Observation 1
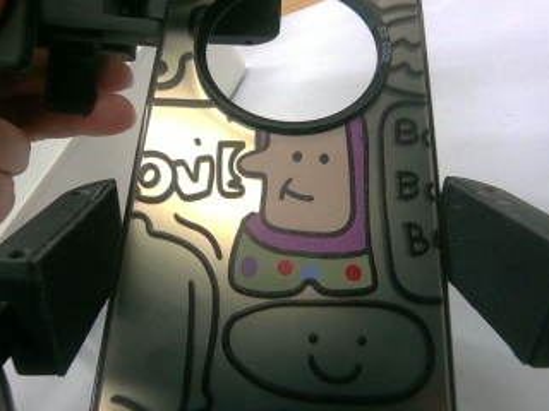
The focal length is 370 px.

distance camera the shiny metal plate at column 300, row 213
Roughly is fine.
0.09 metres
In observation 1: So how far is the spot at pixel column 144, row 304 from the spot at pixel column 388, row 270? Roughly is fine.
0.06 metres
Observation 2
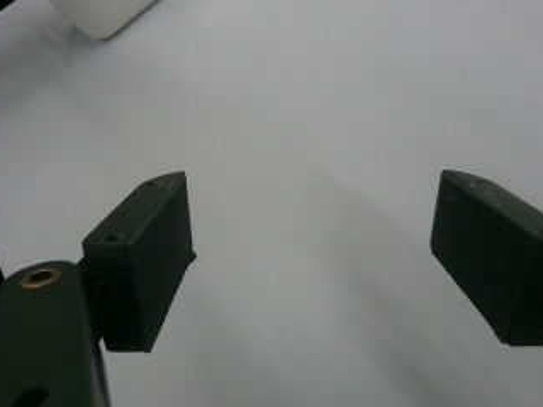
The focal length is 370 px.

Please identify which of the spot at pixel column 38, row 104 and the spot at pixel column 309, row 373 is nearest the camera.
The spot at pixel column 309, row 373
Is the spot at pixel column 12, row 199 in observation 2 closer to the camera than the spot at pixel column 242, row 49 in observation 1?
Yep
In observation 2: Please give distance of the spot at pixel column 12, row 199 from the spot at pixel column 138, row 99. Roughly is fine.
0.12 metres
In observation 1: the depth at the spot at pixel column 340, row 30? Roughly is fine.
0.33 metres
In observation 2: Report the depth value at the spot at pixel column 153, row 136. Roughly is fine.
0.26 metres
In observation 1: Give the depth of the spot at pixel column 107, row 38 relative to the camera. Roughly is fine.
0.14 metres
